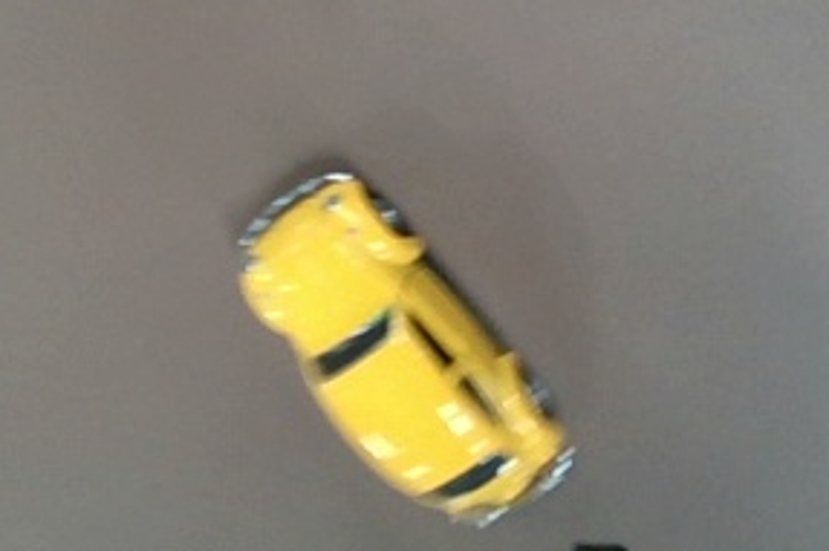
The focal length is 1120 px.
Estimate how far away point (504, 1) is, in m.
0.293
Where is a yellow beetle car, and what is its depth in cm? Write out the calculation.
Location: (411, 373)
Endpoints: (272, 202), (517, 504)
Size in the image = √((517 - 272)² + (504 - 202)²) = 389 px
Actual size ≈ 11.1 cm
Distance from the camera = focal length · actual size / size in the image = 1120 · 11.1 / 389 = 32.0 cm
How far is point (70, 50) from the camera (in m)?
0.326
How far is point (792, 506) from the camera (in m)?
0.316
